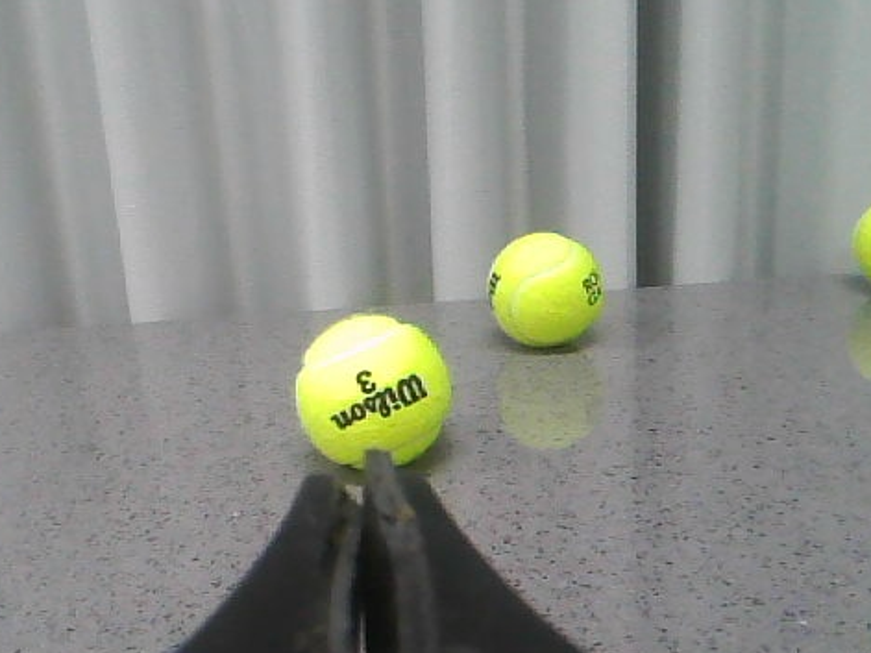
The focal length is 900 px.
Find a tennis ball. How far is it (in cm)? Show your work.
Location: (372, 389)
Endpoints: (294, 390), (452, 390)
Apparent size = 452 - 294 = 158 px
True size ≈ 6.8 cm
Distance = focal length * true size / apparent size = 900 * 6.8 / 158 = 38.7 cm
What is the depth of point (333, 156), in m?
0.65
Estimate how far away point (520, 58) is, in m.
0.65
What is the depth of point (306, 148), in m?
0.65
